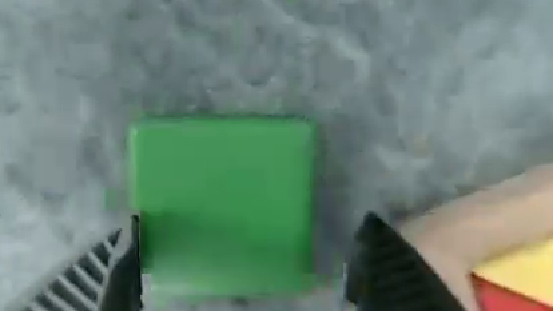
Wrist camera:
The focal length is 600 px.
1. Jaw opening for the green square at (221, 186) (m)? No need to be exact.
approx. 0.04 m
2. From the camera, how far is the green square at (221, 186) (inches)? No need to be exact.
approx. 5 in
